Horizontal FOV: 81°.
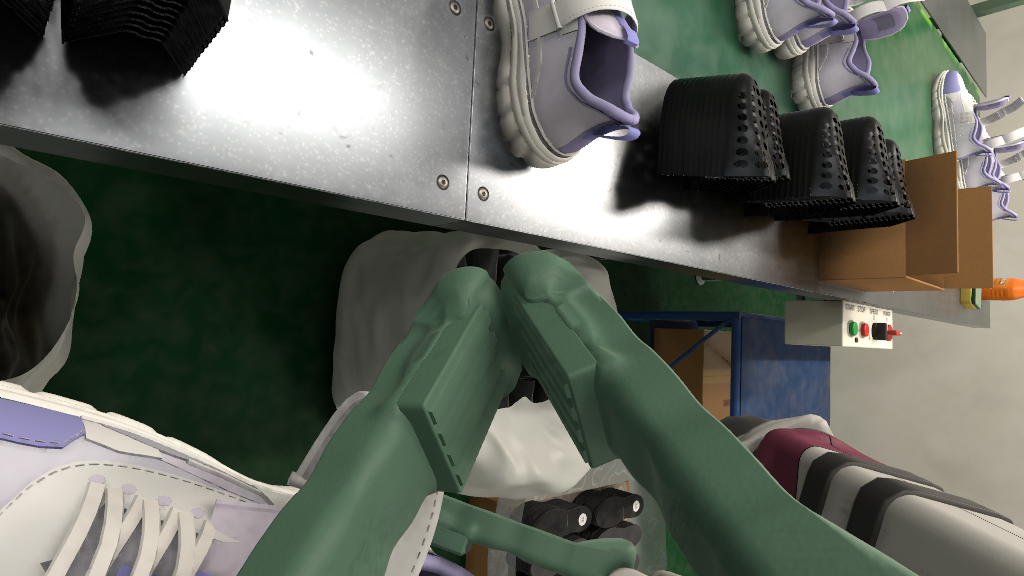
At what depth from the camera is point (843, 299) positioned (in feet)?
3.139

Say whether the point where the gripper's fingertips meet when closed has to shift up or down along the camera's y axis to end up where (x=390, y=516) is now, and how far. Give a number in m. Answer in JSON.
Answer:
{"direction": "down", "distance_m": 0.031}

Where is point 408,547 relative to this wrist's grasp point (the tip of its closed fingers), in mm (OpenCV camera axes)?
(-22, 50, -9)

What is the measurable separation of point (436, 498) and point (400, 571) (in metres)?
0.017

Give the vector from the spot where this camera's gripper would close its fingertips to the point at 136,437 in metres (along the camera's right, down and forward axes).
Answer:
(-0.108, 0.038, 0.037)

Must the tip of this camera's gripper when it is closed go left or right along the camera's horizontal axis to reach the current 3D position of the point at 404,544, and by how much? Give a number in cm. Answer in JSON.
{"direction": "left", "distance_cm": 2.3}

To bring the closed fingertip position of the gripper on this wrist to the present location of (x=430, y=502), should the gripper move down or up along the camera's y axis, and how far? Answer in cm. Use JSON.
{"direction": "down", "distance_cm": 4.3}

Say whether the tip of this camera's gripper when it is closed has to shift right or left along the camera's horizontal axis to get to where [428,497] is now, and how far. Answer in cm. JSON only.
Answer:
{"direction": "left", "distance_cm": 1.9}

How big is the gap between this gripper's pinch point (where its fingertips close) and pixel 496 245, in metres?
0.838

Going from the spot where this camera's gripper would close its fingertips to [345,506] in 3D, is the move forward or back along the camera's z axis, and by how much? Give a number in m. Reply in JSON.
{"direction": "back", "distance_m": 0.050}

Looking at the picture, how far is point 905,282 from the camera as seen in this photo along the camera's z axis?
2.745 ft

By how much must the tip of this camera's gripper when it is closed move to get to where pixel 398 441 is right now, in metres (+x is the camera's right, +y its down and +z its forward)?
(-0.018, 0.020, -0.038)

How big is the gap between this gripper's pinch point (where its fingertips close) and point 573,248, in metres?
0.411

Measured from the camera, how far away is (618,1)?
0.403 m

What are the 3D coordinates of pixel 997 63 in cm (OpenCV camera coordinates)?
(186.8, -86.4, 229.6)

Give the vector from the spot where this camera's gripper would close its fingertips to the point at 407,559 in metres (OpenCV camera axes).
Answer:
(-0.022, 0.052, -0.009)

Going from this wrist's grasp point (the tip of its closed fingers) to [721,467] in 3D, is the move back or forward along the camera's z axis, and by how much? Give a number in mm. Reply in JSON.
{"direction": "back", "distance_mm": 62}

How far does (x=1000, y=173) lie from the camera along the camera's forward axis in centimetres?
146.7
